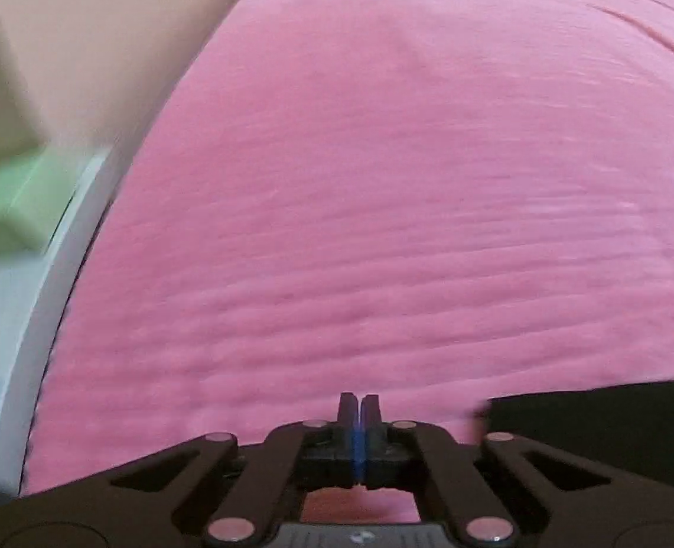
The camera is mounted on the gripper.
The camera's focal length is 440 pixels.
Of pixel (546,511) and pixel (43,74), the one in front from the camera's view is pixel (546,511).
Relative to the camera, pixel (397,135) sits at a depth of 269mm.
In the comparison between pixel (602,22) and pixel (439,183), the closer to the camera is pixel (439,183).
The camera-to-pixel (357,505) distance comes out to 145mm.
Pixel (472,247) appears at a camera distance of 208mm.
